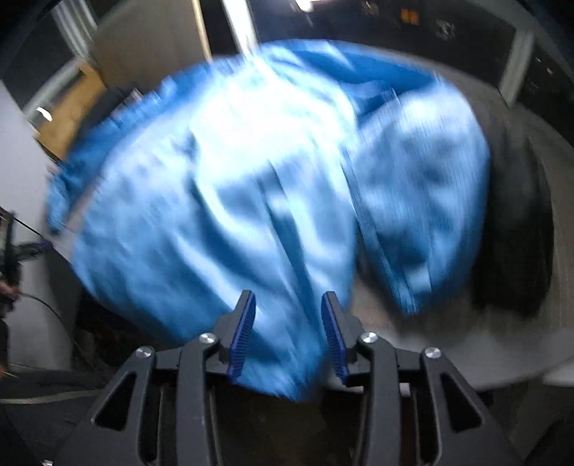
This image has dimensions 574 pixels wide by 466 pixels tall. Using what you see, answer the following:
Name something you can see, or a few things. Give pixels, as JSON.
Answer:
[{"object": "dark cloth", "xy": [512, 233]}]

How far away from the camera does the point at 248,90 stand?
331 mm

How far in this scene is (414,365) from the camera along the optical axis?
0.063 metres

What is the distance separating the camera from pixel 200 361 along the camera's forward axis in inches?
2.51

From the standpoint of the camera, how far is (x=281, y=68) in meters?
0.353

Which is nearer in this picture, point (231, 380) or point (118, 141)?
point (231, 380)

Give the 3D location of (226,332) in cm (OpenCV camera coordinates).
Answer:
(-2.5, 3.9, 8.3)

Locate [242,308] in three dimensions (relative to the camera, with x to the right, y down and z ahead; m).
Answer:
(-0.021, 0.033, 0.102)

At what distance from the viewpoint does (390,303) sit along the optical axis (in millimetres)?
203

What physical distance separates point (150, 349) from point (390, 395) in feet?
0.280

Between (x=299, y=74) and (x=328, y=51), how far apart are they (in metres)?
0.101

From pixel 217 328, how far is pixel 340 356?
0.171 feet

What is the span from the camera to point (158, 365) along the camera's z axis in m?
0.062

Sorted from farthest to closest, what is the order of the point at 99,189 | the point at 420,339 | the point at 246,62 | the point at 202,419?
the point at 246,62 → the point at 99,189 → the point at 420,339 → the point at 202,419

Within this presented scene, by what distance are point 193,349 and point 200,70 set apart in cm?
61.2

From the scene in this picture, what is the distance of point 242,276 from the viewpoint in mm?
166

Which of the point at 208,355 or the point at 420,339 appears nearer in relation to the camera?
the point at 208,355

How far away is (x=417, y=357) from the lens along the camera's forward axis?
67mm
